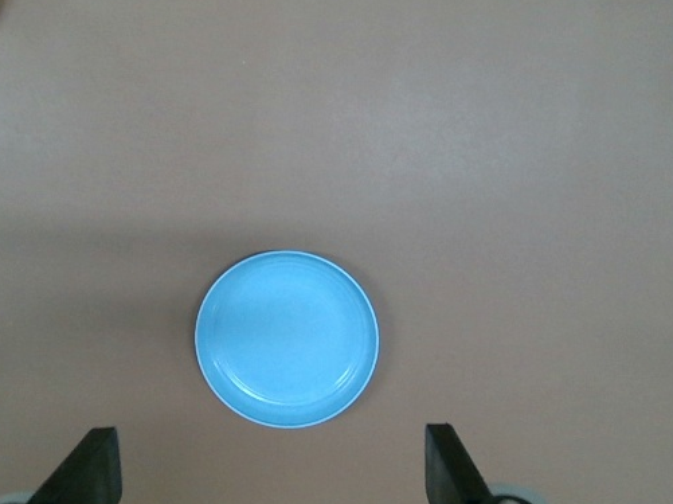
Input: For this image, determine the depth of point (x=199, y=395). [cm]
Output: It's about 59.0 cm away.
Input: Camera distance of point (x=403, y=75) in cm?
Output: 54.5 cm from the camera.
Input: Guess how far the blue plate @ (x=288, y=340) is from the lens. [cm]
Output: The blue plate @ (x=288, y=340) sits about 57.6 cm away.
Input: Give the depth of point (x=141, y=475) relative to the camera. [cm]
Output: Close to 60.3 cm.
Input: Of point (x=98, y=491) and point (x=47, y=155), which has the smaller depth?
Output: Pretty sure it's point (x=98, y=491).
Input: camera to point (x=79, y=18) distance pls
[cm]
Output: Looks like 53.0 cm.
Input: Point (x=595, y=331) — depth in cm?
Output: The camera is 58.5 cm from point (x=595, y=331).
